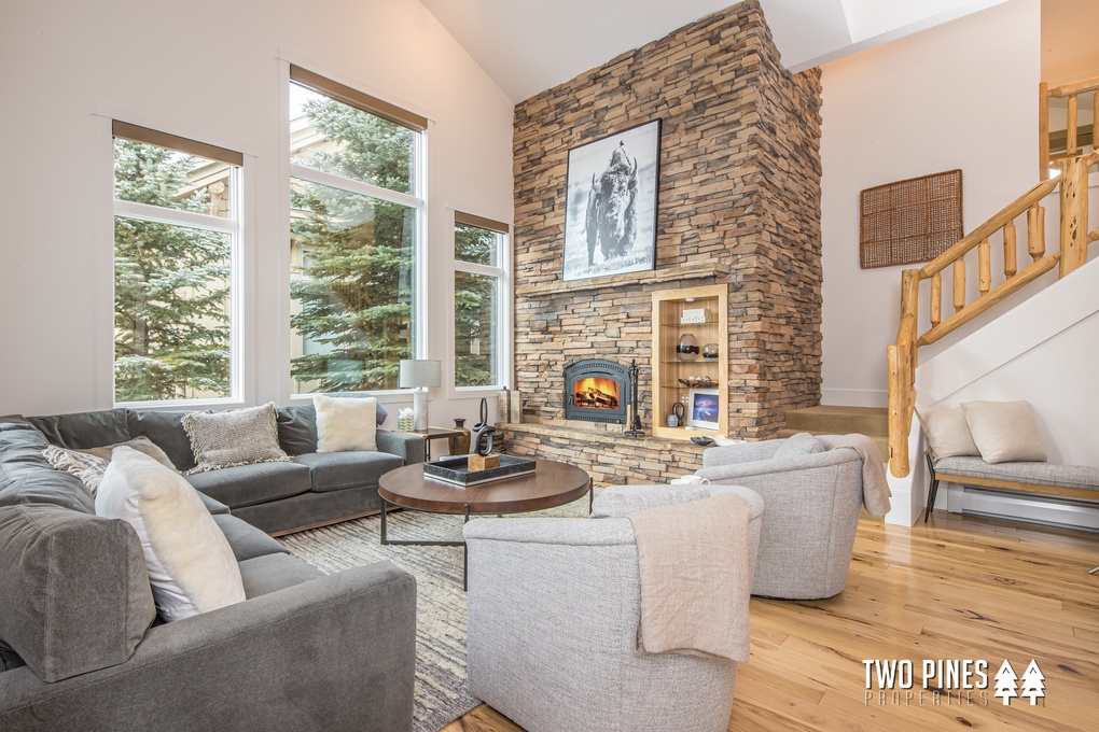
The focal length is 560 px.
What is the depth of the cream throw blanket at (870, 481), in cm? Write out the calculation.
Opposite edges: (846, 434), (886, 514)
Real span ≈ 40.7 cm
Span in the image = sqrt((886 - 846)^2 + (514 - 434)^2) = 89 px
Distance from the camera = focal length * real span / span in the image = 560 * 40.7 / 89 = 256.1 cm
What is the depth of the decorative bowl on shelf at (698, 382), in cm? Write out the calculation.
Opposite edges: (678, 381), (717, 381)
Real span ≈ 36.2 cm
Span in the image = 717 - 678 = 39 px
Distance from the camera = focal length * real span / span in the image = 560 * 36.2 / 39 = 519.8 cm
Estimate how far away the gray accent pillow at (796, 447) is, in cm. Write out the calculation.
Opposite edges: (773, 455), (824, 446)
Real span ≈ 24.9 cm
Span in the image = sqrt((824 - 773)^2 + (455 - 446)^2) = 52 px
Distance from the camera = focal length * real span / span in the image = 560 * 24.9 / 52 = 268.2 cm
